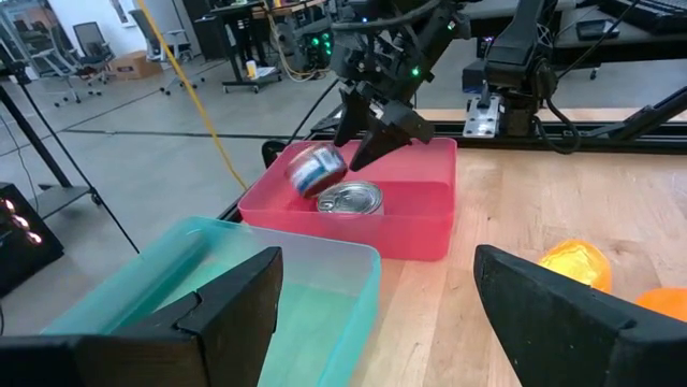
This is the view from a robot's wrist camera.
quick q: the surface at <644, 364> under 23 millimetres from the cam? Nope
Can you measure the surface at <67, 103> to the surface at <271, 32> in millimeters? 3179
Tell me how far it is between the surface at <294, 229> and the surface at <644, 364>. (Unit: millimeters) 368
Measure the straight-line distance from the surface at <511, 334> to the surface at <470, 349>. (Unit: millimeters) 235
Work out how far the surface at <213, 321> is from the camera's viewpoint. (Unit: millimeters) 63
